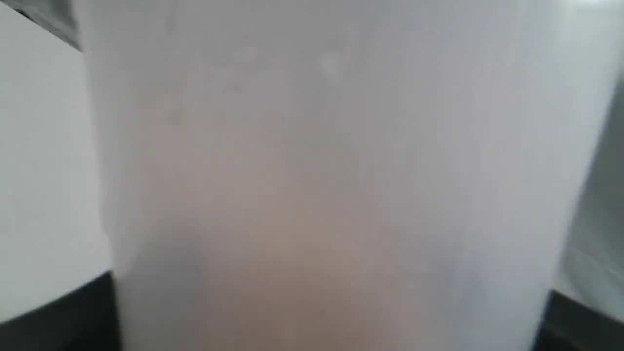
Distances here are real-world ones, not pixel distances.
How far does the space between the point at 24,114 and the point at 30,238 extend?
186 mm

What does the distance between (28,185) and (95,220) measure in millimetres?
80

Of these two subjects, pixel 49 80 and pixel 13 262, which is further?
pixel 49 80

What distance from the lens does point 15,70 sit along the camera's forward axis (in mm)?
573

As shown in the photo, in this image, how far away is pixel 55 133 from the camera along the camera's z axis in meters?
0.519

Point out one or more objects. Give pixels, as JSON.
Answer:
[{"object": "translucent squeeze bottle", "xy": [331, 185]}]

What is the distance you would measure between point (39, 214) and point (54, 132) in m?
0.123

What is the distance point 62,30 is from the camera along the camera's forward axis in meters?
0.666

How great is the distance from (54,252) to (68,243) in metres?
0.014

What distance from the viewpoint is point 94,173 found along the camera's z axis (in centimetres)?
49.6

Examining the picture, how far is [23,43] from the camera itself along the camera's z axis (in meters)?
0.617

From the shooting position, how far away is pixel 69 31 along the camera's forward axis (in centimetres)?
67.0

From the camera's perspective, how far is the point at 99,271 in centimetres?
41.6

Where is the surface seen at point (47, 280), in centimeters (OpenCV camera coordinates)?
(-24.0, 10.4, 39.6)

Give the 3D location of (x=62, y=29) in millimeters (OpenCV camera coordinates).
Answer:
(-381, -207, 669)

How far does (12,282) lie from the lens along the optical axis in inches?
15.14
